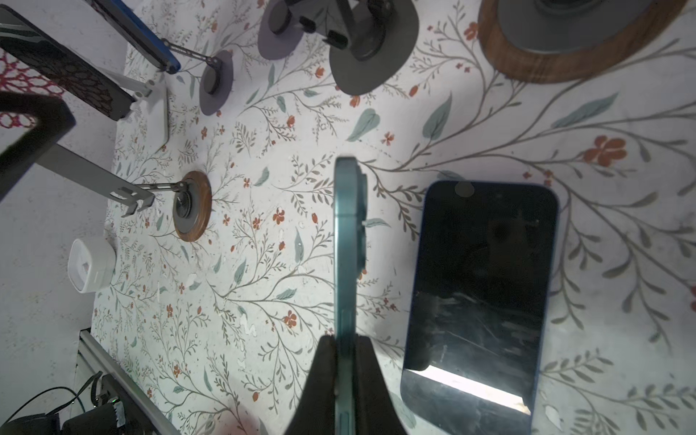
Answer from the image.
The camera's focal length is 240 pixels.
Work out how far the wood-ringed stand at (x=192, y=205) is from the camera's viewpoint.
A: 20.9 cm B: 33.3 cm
B
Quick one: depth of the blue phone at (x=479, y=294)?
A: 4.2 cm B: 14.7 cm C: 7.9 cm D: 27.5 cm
B
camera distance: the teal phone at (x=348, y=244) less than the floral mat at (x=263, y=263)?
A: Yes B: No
A
